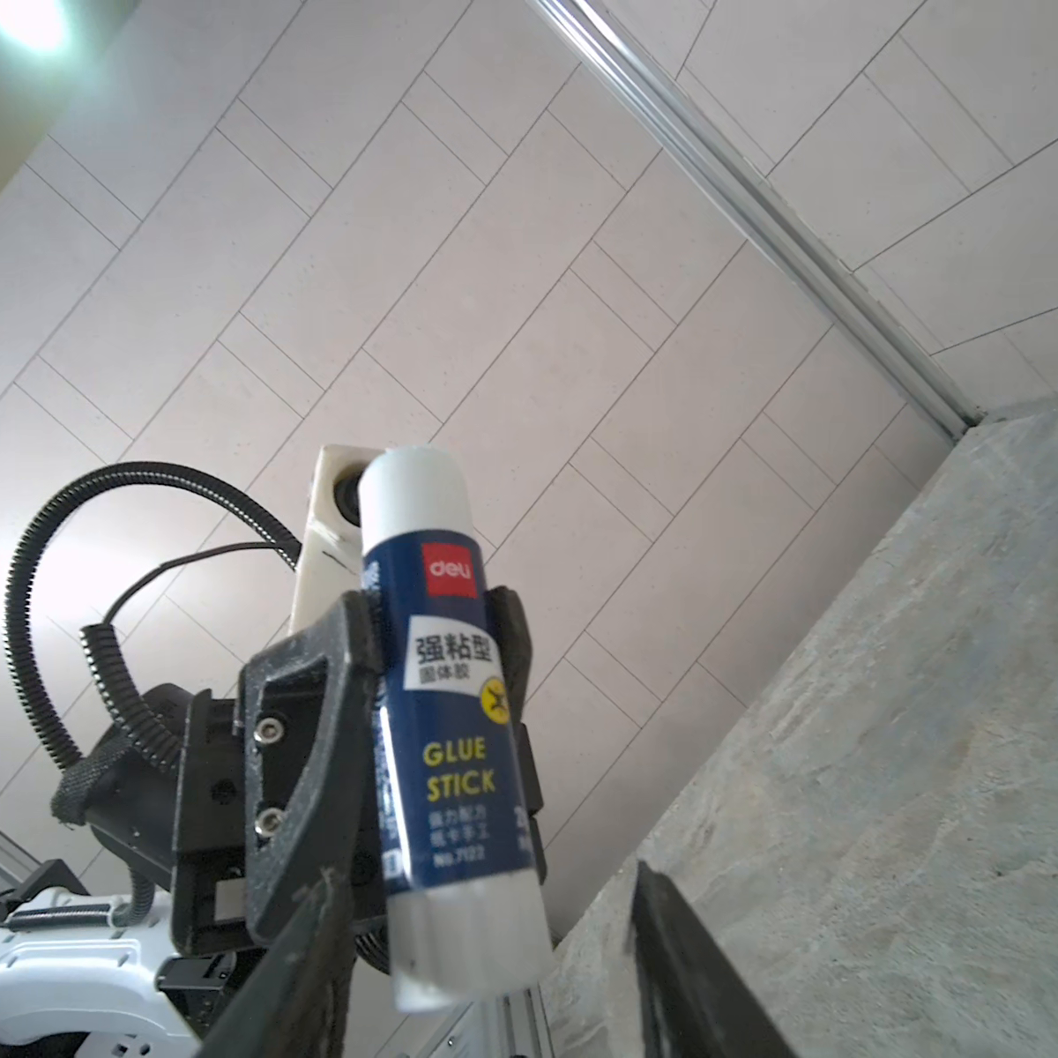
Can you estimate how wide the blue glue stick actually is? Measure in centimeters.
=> 2.4
